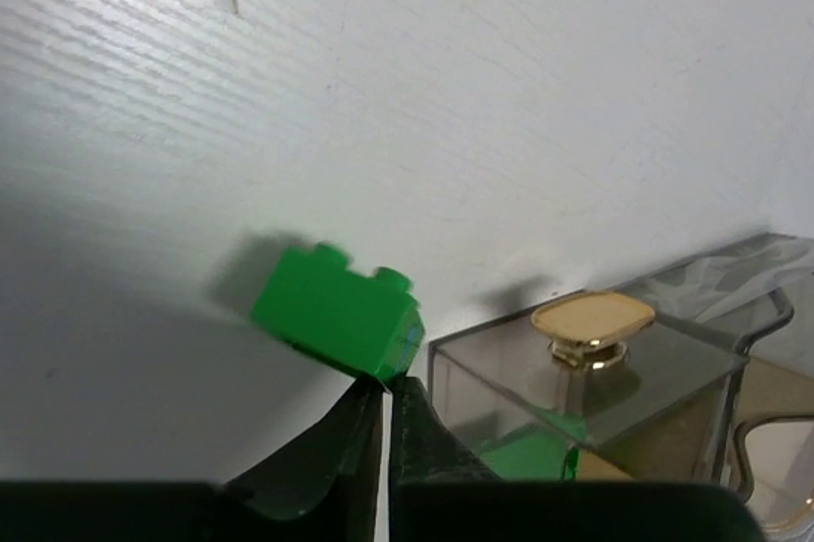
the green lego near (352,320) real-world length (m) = 0.040
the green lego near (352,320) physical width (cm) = 2.2
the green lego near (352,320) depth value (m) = 0.135
